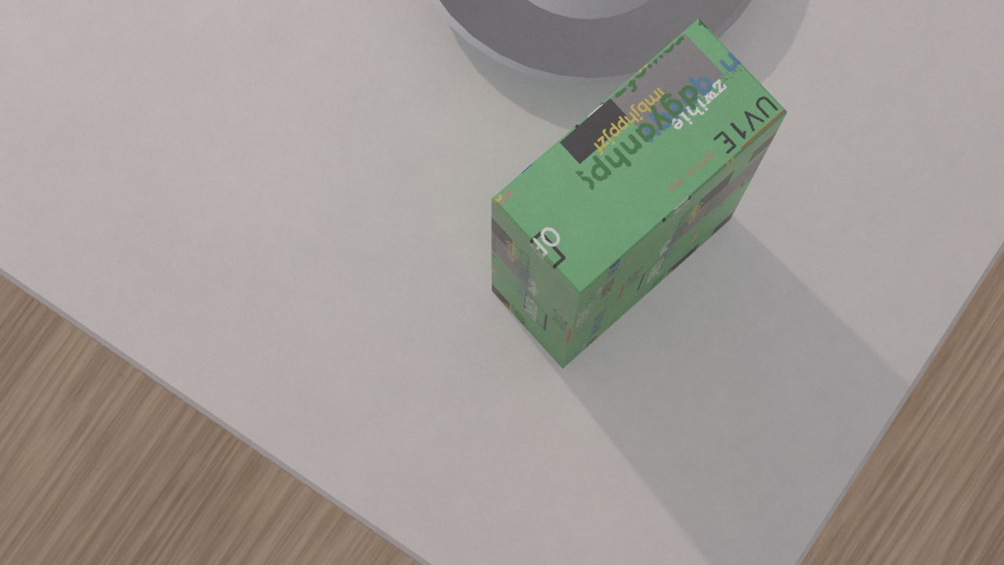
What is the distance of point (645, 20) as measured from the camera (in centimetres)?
81.5

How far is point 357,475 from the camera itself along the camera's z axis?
79.0 cm

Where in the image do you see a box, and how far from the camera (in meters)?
[630,192], 0.644 meters

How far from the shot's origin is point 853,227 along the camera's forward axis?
0.808 meters

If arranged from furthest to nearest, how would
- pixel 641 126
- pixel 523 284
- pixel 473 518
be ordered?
pixel 473 518, pixel 523 284, pixel 641 126

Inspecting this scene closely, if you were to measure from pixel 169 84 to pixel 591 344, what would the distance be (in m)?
0.197

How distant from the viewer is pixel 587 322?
0.720 meters

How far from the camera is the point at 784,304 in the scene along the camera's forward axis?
803 millimetres

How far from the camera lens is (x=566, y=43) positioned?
810 mm

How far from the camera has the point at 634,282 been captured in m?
0.728

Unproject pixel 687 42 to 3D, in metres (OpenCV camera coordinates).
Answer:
(0.059, -0.076, 0.653)

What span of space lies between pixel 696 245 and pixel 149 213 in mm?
214

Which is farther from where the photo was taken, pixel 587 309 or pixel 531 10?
pixel 531 10

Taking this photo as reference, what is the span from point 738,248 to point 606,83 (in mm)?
83

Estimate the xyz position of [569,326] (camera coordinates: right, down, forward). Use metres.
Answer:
(0.023, 0.015, 0.701)

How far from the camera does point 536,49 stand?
0.804 m

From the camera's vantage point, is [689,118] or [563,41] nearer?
[689,118]

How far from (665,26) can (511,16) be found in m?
0.061
